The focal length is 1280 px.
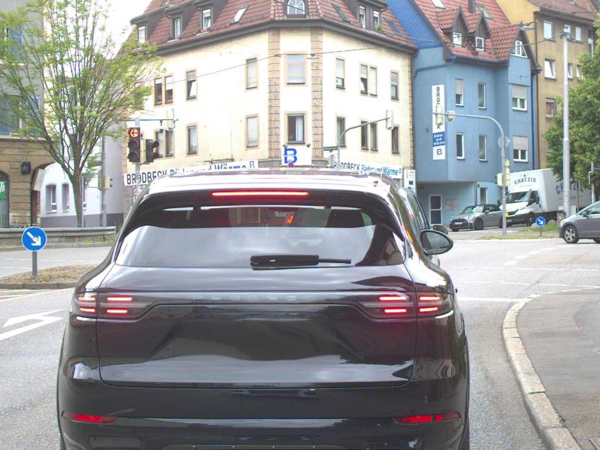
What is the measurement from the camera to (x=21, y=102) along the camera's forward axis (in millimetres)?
52089

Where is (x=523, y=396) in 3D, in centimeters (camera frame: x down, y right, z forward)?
(127, 167, 961)

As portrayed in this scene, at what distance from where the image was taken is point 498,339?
13341 millimetres

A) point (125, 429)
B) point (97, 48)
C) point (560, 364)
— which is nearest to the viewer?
point (125, 429)

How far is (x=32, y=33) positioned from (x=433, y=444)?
5421 centimetres

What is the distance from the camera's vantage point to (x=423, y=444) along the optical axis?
5.55 metres

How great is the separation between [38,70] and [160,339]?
53584 mm

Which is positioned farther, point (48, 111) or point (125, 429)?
point (48, 111)

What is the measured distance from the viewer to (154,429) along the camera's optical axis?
5591 mm

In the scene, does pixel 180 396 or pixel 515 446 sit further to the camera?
pixel 515 446

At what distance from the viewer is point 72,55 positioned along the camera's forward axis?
172 ft

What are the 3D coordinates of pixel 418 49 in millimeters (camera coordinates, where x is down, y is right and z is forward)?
(-10482, 7149, 77371)

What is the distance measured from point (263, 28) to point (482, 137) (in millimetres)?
17283

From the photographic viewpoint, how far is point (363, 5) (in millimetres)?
73352

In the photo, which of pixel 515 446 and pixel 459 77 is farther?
pixel 459 77

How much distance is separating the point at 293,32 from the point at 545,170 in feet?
59.8

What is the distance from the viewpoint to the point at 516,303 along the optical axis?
17877 millimetres

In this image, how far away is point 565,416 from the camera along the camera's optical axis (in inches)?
332

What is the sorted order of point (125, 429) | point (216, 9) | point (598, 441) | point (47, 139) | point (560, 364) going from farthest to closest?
point (216, 9), point (47, 139), point (560, 364), point (598, 441), point (125, 429)

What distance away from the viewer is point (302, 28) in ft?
226

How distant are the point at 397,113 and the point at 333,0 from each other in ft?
27.8

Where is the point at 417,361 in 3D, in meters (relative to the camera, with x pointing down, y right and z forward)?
(0.60, 0.52, 5.66)

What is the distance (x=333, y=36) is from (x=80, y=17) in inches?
860
